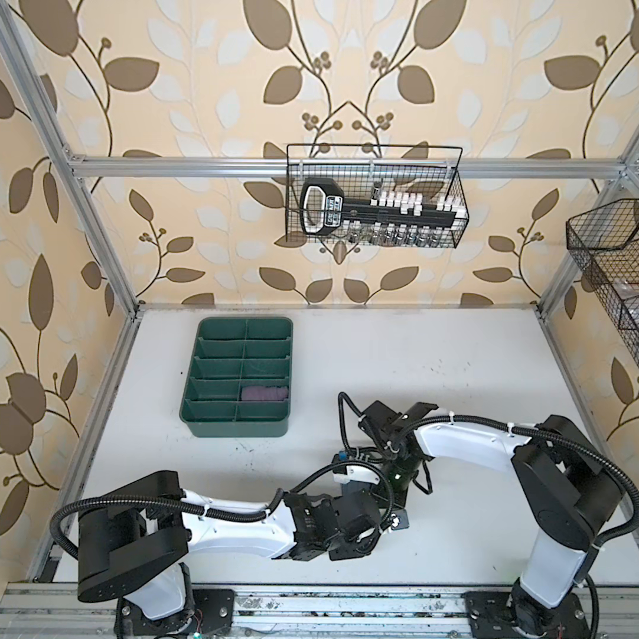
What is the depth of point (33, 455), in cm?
84.8
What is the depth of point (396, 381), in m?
1.081
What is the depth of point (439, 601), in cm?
76.8
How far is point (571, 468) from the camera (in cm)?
53.1
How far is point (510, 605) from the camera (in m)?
0.746
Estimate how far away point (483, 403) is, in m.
1.024
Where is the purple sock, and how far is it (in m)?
(251, 393), 0.982 m
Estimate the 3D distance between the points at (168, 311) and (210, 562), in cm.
67.0
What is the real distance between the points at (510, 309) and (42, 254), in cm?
116.1
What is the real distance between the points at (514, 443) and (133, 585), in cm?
45.5
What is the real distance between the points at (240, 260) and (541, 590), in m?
0.934
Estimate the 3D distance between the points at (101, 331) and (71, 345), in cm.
10.7
